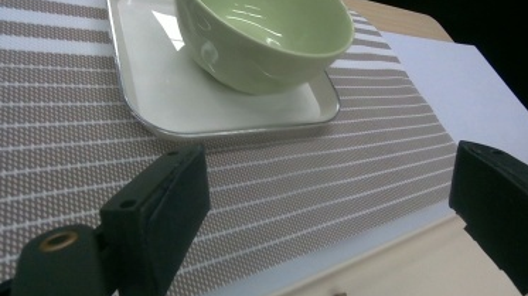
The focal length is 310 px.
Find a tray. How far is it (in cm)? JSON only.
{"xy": [186, 106], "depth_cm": 19.3}
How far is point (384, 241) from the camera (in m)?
0.21
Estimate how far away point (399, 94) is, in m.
0.33
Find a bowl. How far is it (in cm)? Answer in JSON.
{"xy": [265, 21], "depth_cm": 25.1}
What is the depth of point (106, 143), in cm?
16.2
